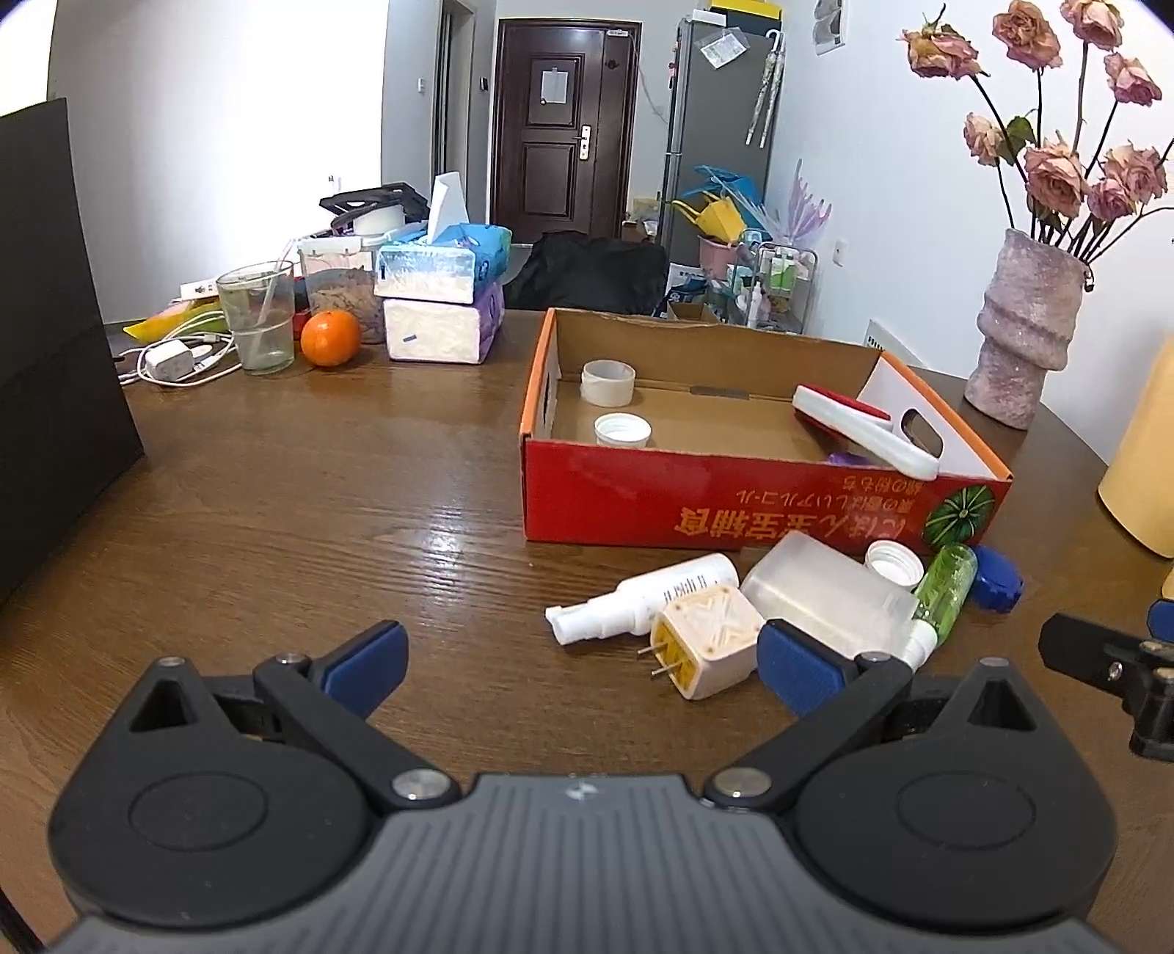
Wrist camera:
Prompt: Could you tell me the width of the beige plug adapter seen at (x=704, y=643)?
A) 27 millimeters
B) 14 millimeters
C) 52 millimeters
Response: C

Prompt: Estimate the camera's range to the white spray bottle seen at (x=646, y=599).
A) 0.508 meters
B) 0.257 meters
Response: B

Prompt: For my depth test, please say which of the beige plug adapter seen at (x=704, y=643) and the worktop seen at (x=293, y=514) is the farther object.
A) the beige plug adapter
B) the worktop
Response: B

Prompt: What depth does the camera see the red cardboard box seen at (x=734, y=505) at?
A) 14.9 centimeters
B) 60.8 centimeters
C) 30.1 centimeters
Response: C

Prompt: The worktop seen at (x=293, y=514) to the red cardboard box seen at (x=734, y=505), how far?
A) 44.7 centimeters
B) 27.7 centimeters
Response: B

